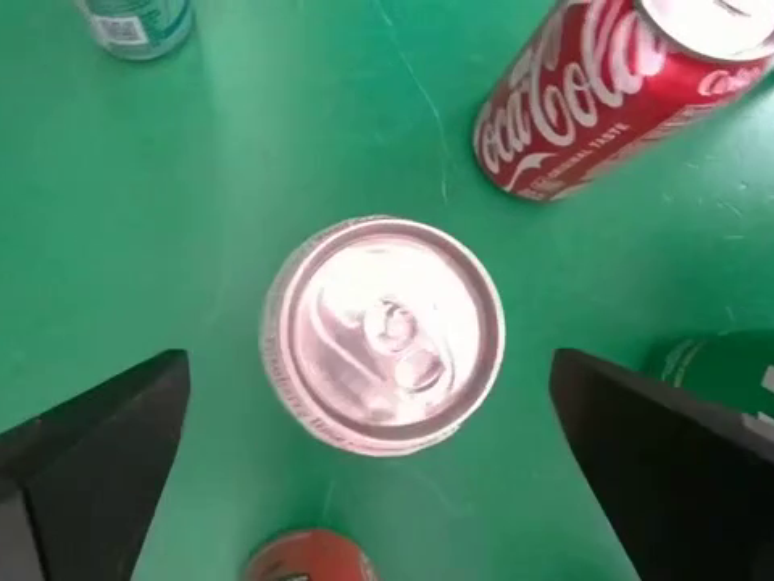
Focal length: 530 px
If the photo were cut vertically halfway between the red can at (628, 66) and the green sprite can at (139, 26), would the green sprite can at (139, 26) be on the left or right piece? left
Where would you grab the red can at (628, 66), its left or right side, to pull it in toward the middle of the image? left
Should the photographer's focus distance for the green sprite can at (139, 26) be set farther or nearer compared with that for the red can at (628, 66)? farther
